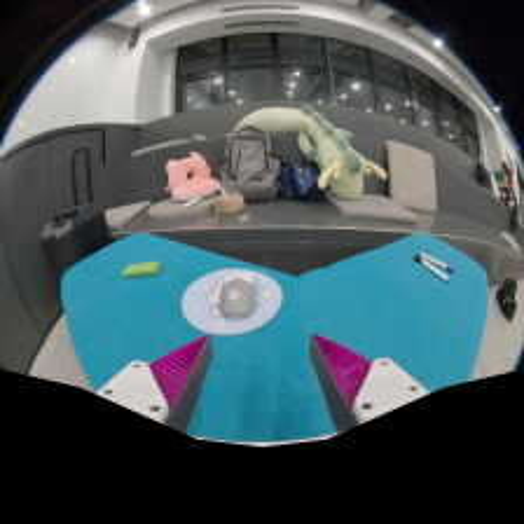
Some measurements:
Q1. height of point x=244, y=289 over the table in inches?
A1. 1.7in

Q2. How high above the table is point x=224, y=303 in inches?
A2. 1.3in

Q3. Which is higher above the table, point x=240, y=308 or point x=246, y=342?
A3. point x=240, y=308

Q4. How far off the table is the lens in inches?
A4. 10.1in

